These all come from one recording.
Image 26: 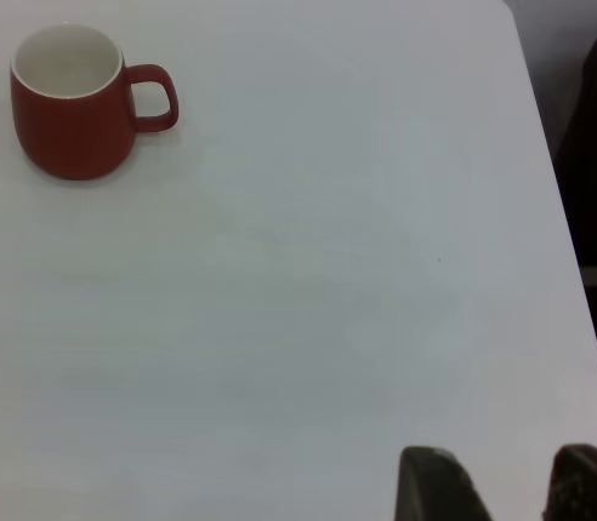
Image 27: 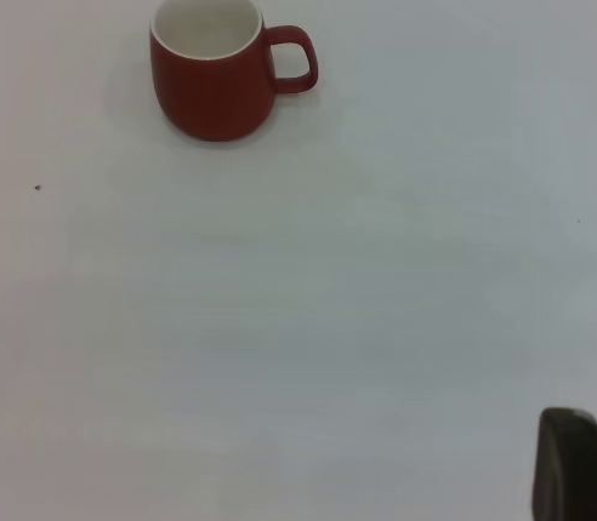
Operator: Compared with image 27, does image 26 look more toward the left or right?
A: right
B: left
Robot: A
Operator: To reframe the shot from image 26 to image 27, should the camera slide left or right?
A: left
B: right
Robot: A
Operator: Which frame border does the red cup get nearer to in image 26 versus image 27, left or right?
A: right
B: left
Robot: B
